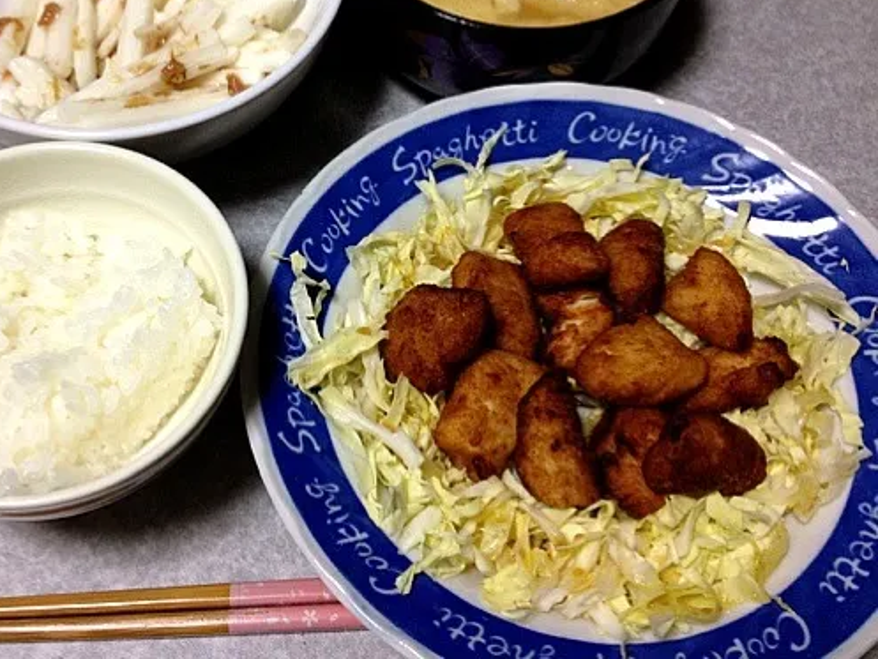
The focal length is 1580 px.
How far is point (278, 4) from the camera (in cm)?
52.4
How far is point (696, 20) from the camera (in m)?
0.583
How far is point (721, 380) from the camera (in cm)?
45.2
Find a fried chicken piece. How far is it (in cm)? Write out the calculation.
Location: (640, 366)
Edges: (576, 364), (705, 366)
Span in the image = sqrt((705 - 576)^2 + (366 - 364)^2) = 129 px
Actual span ≈ 3.6 cm
Distance from the camera = focal length * actual span / span in the image = 1580 * 3.6 / 129 = 44.1 cm
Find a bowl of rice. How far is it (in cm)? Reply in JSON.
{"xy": [37, 331], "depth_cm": 45.4}
